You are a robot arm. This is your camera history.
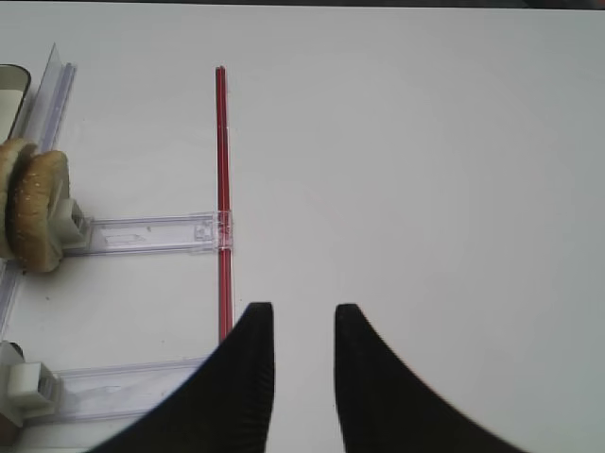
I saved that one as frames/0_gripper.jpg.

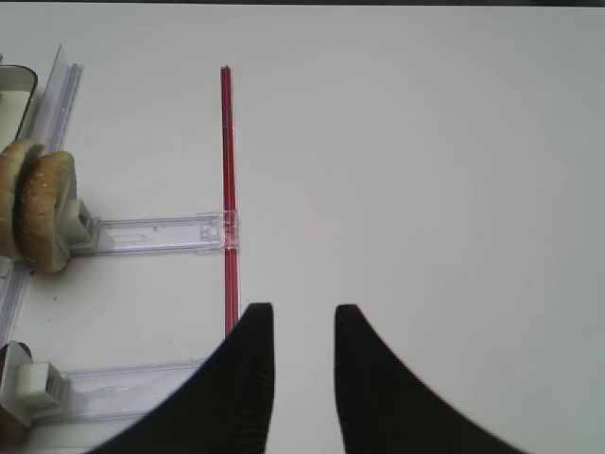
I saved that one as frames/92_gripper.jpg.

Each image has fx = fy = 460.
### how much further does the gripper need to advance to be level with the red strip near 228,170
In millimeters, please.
Roughly 331 mm.

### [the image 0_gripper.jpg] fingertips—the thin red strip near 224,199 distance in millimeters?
Around 318 mm, I'd say.

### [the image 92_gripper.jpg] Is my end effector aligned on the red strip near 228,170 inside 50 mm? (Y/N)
N

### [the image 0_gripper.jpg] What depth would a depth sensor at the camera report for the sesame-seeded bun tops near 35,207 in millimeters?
312 mm or so.

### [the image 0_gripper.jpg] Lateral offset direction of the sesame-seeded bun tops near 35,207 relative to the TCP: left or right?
Should be left.

